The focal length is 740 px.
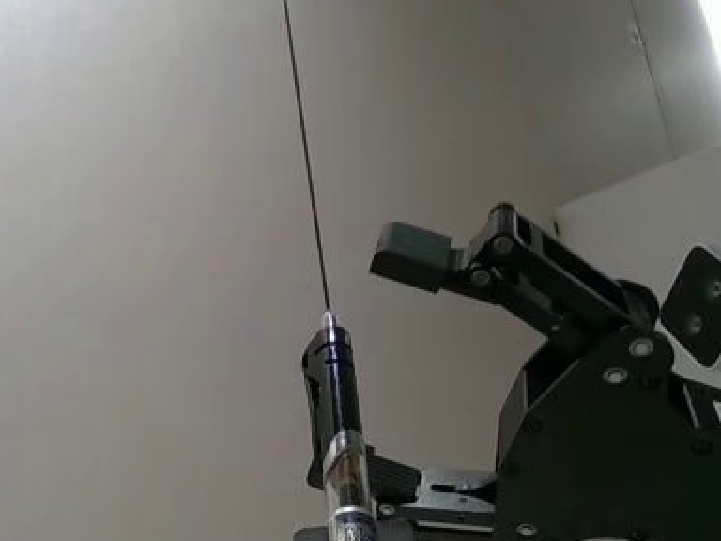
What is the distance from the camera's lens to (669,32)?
1.634 meters

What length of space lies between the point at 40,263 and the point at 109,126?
0.123 meters

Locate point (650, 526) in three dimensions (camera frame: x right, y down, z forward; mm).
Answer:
(85, 75, 216)

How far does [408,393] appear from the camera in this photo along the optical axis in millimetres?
662

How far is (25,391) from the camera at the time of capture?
0.414 m

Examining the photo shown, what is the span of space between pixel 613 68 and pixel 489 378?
0.798 meters

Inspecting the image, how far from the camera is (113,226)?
495mm

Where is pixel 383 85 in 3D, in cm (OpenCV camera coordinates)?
(2.4, -19.5, 79.2)

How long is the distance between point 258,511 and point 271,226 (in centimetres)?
22.6

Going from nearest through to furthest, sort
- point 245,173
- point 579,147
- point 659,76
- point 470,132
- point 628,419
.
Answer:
point 628,419 → point 245,173 → point 470,132 → point 579,147 → point 659,76

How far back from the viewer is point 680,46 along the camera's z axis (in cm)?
166.6

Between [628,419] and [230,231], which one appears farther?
[230,231]

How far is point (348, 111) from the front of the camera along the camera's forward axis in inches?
28.70

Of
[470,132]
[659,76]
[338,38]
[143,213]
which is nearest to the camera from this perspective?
[143,213]

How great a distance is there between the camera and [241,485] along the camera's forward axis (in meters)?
0.497

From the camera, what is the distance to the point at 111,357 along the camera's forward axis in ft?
1.511

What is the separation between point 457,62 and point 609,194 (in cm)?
27.2

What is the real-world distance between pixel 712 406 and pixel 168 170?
0.429m

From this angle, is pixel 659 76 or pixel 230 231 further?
pixel 659 76

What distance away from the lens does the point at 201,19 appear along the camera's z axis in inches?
24.52

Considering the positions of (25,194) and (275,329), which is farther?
(275,329)

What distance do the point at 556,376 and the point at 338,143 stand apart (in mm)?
527

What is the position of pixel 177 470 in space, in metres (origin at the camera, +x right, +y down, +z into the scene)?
(-0.118, 0.129, 0.466)
